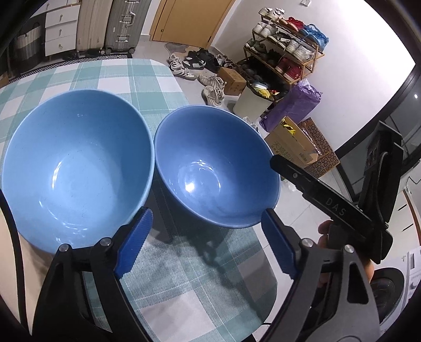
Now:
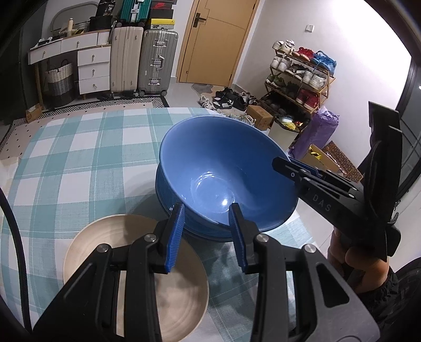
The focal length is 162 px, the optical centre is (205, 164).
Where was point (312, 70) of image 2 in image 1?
[299, 41]
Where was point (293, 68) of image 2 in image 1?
[277, 36]
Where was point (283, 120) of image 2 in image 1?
[256, 85]
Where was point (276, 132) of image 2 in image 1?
[247, 98]
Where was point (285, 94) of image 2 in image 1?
[265, 61]
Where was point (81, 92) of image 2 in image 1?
[46, 54]
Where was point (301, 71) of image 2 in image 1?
[286, 39]
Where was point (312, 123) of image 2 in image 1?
[290, 95]
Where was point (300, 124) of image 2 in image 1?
[276, 93]
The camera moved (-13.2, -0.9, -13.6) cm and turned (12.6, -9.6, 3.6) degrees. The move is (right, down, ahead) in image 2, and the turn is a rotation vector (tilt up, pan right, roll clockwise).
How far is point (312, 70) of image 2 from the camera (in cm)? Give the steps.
Same point in image 1: (299, 41)
Lens distortion: too large to triangulate
Estimated depth ≈ 131.0 cm
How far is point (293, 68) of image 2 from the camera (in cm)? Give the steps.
Same point in image 1: (277, 36)
Lens distortion: too large to triangulate
Estimated depth ≈ 143.7 cm
